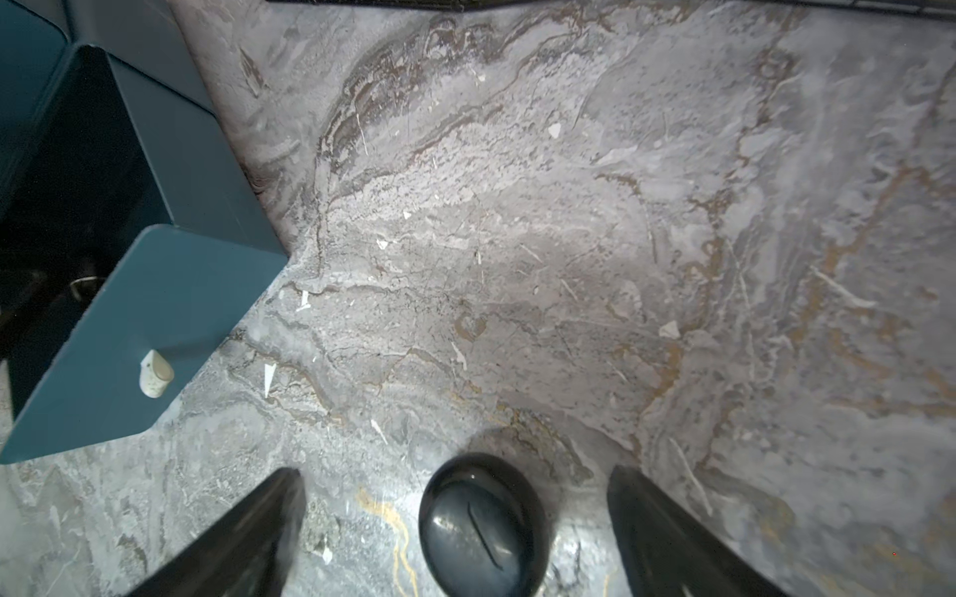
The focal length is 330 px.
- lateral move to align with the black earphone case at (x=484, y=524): right 0.8 cm
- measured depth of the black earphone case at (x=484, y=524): 11.7 cm
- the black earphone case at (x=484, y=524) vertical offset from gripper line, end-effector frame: down 3.1 cm
